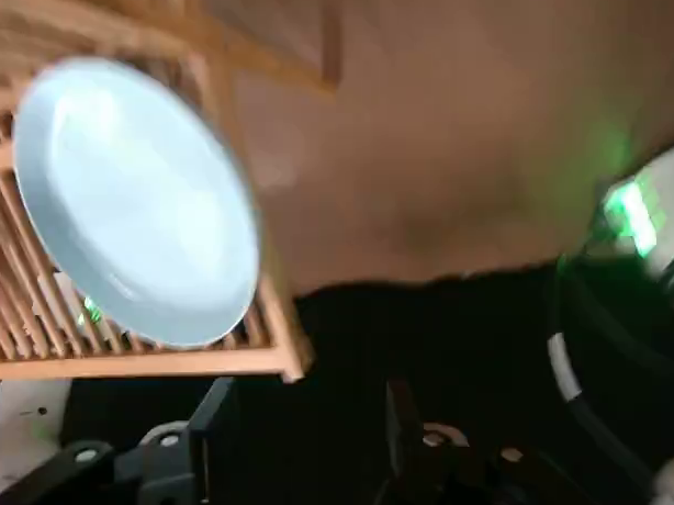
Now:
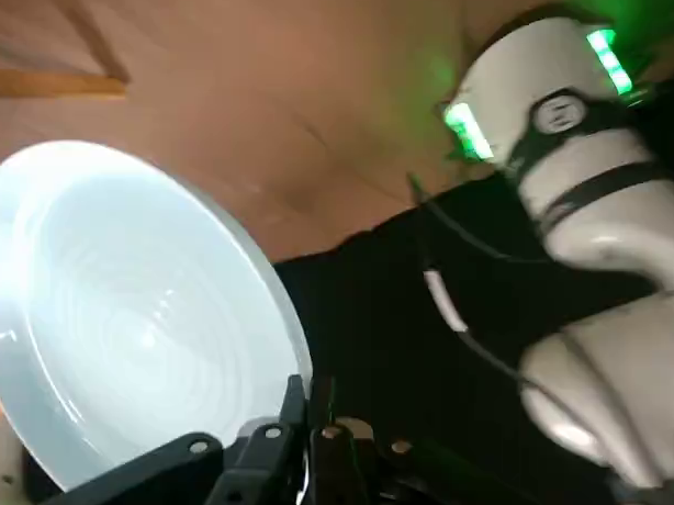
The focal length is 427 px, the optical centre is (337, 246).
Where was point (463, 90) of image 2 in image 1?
[636, 181]
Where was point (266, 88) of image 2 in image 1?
[455, 125]
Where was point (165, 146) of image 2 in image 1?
[332, 148]
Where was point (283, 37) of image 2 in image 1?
[500, 86]
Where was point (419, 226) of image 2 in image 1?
[519, 291]
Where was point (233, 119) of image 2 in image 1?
[408, 143]
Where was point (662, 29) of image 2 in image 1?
out of view
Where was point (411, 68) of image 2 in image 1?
[598, 147]
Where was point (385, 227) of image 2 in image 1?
[482, 281]
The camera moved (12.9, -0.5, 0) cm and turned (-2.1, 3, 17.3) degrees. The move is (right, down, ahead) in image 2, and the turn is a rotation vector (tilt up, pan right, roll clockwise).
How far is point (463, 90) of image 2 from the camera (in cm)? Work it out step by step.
Match in image 1: (636, 181)
Lens distortion: small
With the camera's turn undone = (636, 181) rotated by (2.1, -3, -17.3) degrees = (573, 87)
Parallax in x = 573 - 463 = 110 px
Pixels from centre = 573 - 337 = 236 px
Depth = (focal length × move right - pixels from centre × move ahead) / parallax = (427 × 12.9 - 236 × 0) / 110 = (5508.3 - 0) / 110 = 5508.3 / 110 = 50.1 cm
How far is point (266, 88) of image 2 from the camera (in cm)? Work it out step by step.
Match in image 1: (455, 125)
Lens distortion: small
With the camera's turn undone = (455, 125) rotated by (2.1, -3, -17.3) degrees = (389, 83)
Parallax in x = 389 - 266 = 123 px
Pixels from centre = 389 - 337 = 52 px
Depth = (focal length × move right - pixels from centre × move ahead) / parallax = (427 × 12.9 - 52 × 0) / 123 = (5508.3 - 0) / 123 = 5508.3 / 123 = 44.8 cm
